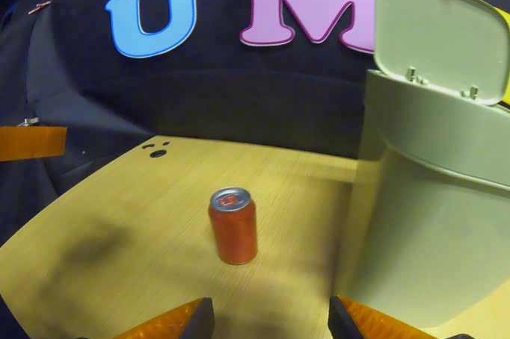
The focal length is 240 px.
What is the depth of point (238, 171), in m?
0.572
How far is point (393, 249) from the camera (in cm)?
15.7
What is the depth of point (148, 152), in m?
0.682
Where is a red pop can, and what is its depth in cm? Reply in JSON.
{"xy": [230, 202], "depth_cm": 29.7}
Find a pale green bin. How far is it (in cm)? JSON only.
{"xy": [469, 184], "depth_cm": 10.2}
